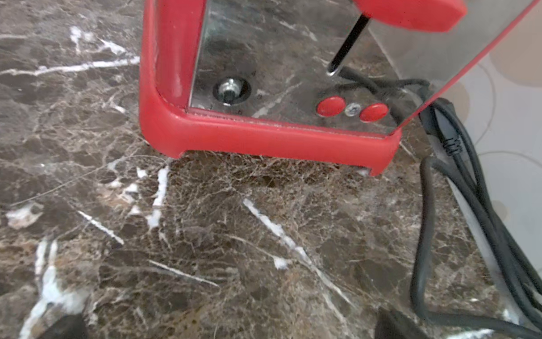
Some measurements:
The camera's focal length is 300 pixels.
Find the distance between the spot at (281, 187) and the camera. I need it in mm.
211 mm
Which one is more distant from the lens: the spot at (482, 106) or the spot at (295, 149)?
The spot at (482, 106)
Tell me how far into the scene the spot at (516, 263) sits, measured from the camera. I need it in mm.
263 mm
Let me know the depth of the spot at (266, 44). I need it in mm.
133 mm
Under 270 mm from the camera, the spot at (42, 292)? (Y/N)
Y
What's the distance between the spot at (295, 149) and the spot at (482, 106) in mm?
237 mm
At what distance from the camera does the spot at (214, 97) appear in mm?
153 mm
